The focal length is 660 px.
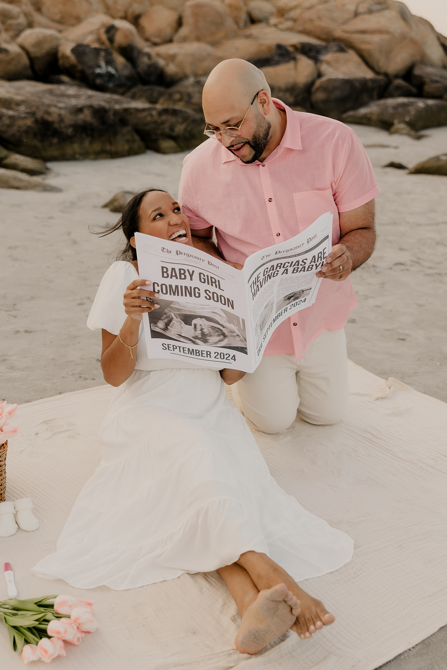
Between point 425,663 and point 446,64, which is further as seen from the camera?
point 446,64

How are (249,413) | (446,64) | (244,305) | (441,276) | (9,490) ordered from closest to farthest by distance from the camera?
1. (244,305)
2. (9,490)
3. (249,413)
4. (441,276)
5. (446,64)

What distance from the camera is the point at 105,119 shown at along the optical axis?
9102 millimetres

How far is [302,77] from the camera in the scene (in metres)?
12.7

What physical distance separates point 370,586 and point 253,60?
12.4m

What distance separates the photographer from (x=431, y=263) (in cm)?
530

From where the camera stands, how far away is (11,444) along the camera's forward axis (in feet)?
8.96

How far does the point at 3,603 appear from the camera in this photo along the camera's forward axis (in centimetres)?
179

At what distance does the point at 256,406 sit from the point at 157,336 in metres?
0.92

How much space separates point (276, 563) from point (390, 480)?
94cm

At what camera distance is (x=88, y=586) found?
191 cm

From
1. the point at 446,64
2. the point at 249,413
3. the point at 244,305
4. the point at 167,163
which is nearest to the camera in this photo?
the point at 244,305

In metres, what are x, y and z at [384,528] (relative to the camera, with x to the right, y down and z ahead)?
(0.55, 0.66, 2.24)

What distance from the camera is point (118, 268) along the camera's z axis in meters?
2.28

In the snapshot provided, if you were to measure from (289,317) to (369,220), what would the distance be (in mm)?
506

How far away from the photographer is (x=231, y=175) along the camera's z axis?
2.59 metres

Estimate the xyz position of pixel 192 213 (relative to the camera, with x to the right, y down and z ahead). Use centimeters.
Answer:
(-13, -51, 274)

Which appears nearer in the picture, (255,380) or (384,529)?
(384,529)

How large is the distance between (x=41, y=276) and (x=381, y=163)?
18.9 ft

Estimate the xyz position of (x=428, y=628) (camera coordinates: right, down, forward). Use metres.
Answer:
(0.57, 0.82, 1.82)

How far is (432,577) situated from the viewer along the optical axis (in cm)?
201

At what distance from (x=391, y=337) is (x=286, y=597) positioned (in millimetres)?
2623

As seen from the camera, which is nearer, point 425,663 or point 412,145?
point 425,663
